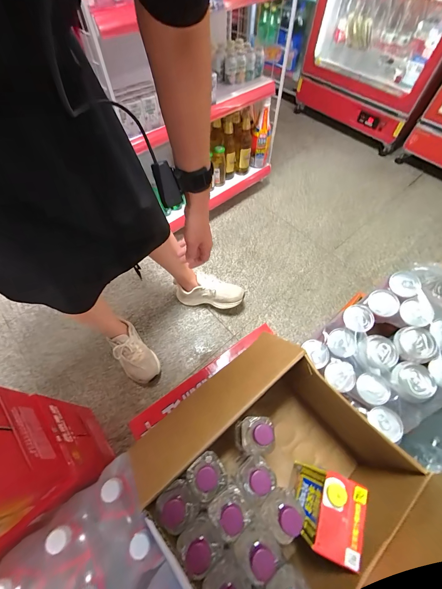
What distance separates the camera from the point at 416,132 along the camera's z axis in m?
1.321

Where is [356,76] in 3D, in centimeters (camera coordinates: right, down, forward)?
(72.7, -117.1, 134.6)

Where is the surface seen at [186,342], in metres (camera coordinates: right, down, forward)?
(-0.124, 0.171, 0.901)

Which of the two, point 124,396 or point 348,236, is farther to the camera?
point 348,236

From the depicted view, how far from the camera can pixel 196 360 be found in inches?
34.08

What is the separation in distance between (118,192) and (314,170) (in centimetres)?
131.8

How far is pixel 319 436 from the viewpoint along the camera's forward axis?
55.3 centimetres

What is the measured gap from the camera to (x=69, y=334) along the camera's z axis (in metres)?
0.888

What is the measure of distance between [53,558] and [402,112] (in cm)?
203.1

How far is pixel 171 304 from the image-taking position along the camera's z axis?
0.980 meters

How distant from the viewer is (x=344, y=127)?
159.5cm

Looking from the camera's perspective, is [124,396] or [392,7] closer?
[124,396]

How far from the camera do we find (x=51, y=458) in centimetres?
46.7

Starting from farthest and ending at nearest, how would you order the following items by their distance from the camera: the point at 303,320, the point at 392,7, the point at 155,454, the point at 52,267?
1. the point at 392,7
2. the point at 303,320
3. the point at 52,267
4. the point at 155,454

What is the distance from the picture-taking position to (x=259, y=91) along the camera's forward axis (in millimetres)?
1014

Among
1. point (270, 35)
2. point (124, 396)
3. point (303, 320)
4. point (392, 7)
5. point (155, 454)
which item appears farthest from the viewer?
point (270, 35)

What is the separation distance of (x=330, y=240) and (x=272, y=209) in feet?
1.050

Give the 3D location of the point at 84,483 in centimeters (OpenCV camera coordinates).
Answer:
(-28.3, 39.1, 52.0)

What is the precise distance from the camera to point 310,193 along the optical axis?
1.343m

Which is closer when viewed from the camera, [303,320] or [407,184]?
[303,320]

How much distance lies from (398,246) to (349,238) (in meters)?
0.259

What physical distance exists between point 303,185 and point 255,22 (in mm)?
1175

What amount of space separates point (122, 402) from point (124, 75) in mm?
966
